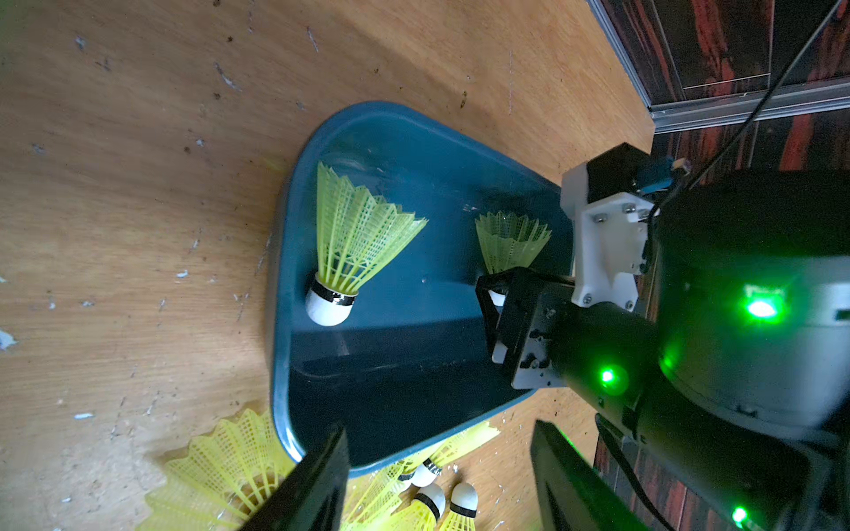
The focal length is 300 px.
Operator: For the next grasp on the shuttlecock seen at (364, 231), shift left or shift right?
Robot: Left
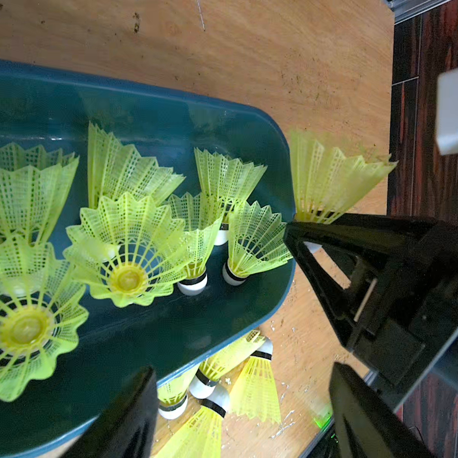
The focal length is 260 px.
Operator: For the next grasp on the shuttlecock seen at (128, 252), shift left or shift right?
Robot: Left
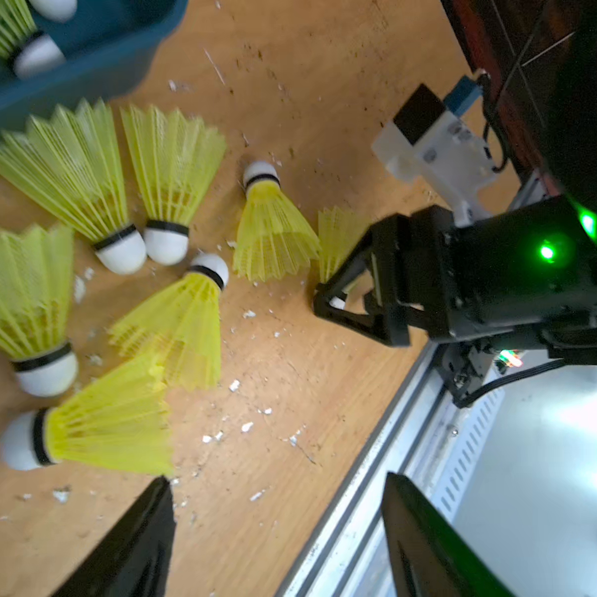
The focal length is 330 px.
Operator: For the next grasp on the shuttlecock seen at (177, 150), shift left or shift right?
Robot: Left
